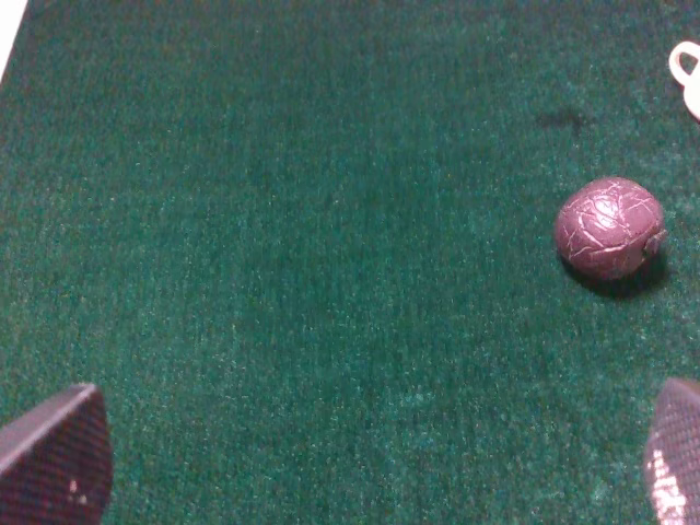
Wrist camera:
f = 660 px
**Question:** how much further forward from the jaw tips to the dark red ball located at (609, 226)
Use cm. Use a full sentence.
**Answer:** Looking down the gripper's axis, the fingertips are behind the dark red ball located at (609, 226) by 25.4cm.

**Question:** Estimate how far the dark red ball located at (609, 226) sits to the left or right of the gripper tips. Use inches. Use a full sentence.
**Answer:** To be in line with the dark red ball located at (609, 226), the fingertips should slide 5.6in right.

